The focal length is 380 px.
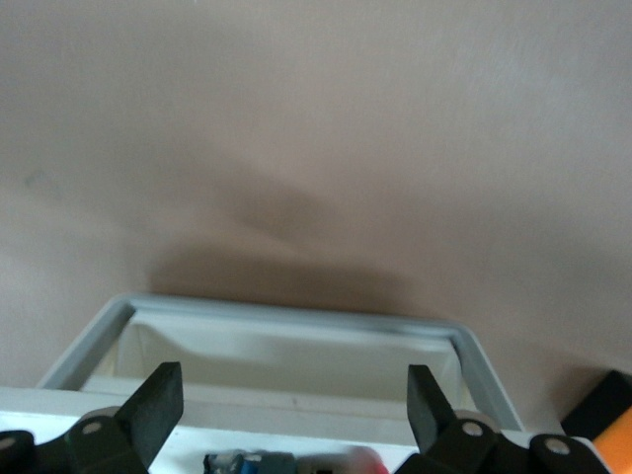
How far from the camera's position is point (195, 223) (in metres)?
0.28

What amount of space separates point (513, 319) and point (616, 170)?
0.13 meters

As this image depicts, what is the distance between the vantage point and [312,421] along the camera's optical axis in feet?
0.60

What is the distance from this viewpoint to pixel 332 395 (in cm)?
32.5

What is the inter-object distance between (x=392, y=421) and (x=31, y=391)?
181 mm

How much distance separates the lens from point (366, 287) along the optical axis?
30.1cm

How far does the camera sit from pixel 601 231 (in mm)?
269

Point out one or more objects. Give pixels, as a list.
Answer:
- red button [371, 463]

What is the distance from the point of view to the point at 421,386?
0.431 feet

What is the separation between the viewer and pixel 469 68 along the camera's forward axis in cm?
22.8

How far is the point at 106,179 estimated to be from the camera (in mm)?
272

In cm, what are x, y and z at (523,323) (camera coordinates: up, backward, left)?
(-6.7, -30.8, -16.6)

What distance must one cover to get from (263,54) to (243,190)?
89 mm

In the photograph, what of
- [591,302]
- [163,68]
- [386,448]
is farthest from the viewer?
[591,302]

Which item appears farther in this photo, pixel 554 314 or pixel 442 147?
pixel 554 314

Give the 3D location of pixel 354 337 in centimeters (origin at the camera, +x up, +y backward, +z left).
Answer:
(-7.4, -29.5, -2.7)

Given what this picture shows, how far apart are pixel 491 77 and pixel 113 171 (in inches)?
10.15

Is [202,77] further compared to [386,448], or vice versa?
[202,77]
